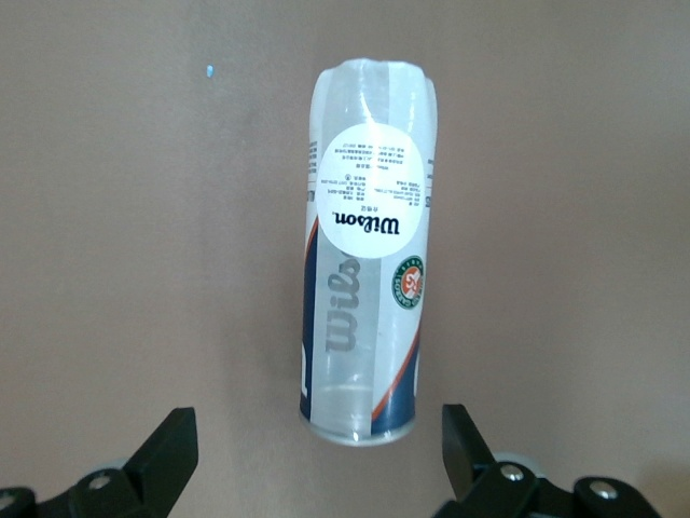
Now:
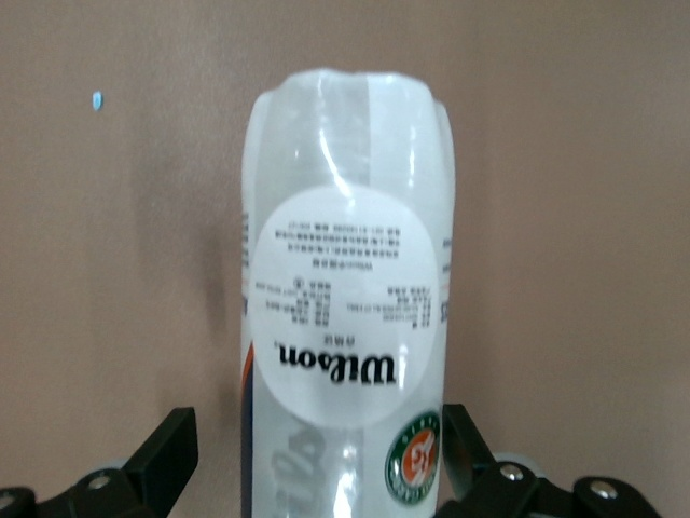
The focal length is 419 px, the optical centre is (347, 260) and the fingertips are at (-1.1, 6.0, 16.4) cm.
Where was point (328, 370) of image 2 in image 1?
[363, 225]
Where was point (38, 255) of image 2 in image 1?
[166, 173]
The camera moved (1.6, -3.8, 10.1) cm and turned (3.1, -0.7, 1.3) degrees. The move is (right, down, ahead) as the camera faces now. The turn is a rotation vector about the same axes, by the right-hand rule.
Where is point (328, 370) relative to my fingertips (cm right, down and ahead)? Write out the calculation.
Match in image 1: (363, 225)
Lens distortion: small
Corrected for the turn = (363, 225) rotated by (-3.1, 0.7, -1.3) degrees = (368, 247)
Disparity in y = 247 - 370 = -123 px
Pixels from centre = 247 - 260 = -13 px
Depth = (focal length * move down - pixels from centre * move ahead) / disparity = (419 * (-3.8) - (-13) * 10.1) / (-123) = (-1592.2 - (-131.3)) / (-123) = -1460.9 / (-123) = 11.9 cm
Right of the camera = (x - centre x) * depth / focal length = (328 - 347) * 11.9 / 419 = -0.5 cm
Down from the camera = (y - centre y) * depth / focal length = (370 - 260) * 11.9 / 419 = 3.1 cm
From the fingertips = (right, down, depth) - fingertips = (-0.5, 3.1, 11.9) - (-1.1, 6.0, 16.4) = (0.6, -2.9, -4.5) cm
Between the fingers? no
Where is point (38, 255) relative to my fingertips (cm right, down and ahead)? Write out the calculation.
Match in image 1: (166, 173)
Lens distortion: small
Corrected for the turn = (166, 173) rotated by (-3.1, 0.7, -1.3) degrees = (172, 201)
Disparity in x = 172 - 38 = 134 px
Pixels from centre = 172 - 347 = -175 px
Depth = (focal length * move right - pixels from centre * move ahead) / disparity = (419 * 1.6 - (-175) * 10.1) / 134 = (670.4 - (-1767.5)) / 134 = 2437.9 / 134 = 18.2 cm
Right of the camera ≈ -13.6 cm
Down from the camera ≈ -0.2 cm
From the fingertips = (right, down, depth) - fingertips = (-13.6, -0.2, 18.2) - (-1.1, 6.0, 16.4) = (-12.5, -6.2, 1.8) cm
Between the fingers? no
